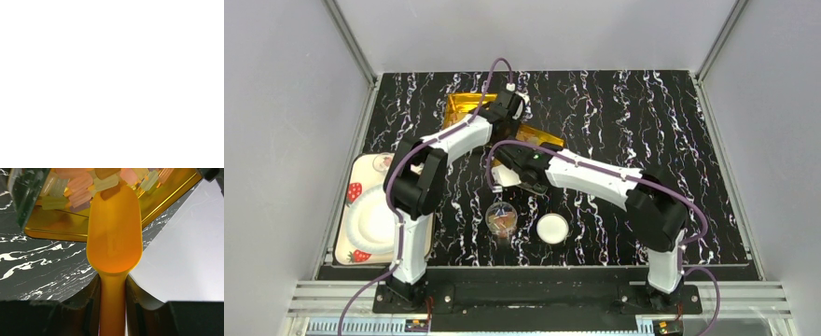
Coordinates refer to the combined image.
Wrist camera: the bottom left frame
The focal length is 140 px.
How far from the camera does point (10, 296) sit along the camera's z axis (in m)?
0.28

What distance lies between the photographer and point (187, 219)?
48.8cm

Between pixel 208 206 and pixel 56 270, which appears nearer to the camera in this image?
pixel 56 270

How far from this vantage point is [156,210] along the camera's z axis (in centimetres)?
21.2

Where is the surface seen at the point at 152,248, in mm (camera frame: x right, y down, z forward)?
(186, -25, 648)

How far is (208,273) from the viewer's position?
0.49m

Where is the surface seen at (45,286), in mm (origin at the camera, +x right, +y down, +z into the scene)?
(-170, 83, 341)

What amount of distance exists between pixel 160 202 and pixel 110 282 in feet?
0.51

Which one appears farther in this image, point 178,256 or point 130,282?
point 178,256

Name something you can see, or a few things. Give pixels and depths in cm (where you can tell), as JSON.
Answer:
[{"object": "candies", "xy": [87, 185]}, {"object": "orange scoop", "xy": [114, 238], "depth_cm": 11.5}]

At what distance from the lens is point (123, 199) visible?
11.9 cm

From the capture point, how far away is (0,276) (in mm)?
215

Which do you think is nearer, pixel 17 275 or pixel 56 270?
pixel 17 275

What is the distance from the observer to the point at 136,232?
0.12 meters

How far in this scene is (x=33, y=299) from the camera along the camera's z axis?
1.157ft

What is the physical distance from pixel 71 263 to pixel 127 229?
24.2 centimetres

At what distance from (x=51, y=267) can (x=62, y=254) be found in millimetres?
41

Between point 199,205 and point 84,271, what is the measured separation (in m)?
0.43
